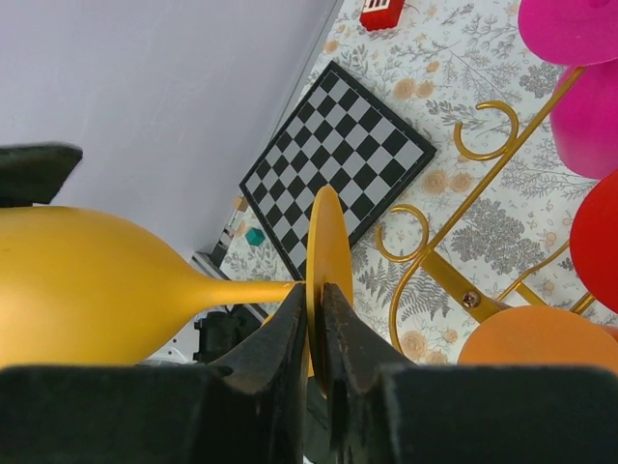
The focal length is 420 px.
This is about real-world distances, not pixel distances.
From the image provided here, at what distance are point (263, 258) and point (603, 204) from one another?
68.3 centimetres

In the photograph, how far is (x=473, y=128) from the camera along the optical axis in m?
0.594

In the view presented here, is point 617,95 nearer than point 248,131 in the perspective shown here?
Yes

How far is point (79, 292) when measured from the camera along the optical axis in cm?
15.2

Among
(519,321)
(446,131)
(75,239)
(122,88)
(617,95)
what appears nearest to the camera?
(75,239)

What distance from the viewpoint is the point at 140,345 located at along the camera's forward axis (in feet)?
0.542

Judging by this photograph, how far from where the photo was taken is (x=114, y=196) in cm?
81.6

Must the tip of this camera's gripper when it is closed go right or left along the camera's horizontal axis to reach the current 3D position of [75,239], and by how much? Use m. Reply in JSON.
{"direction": "left", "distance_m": 0.092}

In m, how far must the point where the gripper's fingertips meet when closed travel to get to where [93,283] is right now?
0.082

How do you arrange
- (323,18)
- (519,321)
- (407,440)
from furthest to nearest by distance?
1. (323,18)
2. (519,321)
3. (407,440)

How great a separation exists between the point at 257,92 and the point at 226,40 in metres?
0.125

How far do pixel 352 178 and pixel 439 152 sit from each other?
146 millimetres

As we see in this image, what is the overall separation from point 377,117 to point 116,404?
0.698 metres

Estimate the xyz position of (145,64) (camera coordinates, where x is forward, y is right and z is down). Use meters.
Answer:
(0.753, -0.293, -0.300)

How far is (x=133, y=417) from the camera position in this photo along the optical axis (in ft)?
0.104

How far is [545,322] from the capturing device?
18.2 cm

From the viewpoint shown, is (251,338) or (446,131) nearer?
(251,338)

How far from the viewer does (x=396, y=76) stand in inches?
27.88

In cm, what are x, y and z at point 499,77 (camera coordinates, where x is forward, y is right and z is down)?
(58.5, 27.1, -21.9)

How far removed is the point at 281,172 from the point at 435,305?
1.301 feet

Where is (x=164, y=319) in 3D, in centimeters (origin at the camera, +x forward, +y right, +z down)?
(16.6, -5.7, 3.5)

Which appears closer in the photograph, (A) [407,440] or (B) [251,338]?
(A) [407,440]

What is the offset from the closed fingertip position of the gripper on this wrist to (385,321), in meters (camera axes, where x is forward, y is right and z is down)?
(0.468, 0.112, 0.113)

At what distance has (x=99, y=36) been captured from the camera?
0.695m

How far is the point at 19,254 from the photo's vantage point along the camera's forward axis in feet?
0.508

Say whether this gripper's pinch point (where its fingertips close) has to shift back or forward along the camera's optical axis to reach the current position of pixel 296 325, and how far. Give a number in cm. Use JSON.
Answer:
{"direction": "back", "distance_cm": 4.9}

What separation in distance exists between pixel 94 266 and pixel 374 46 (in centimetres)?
72.4
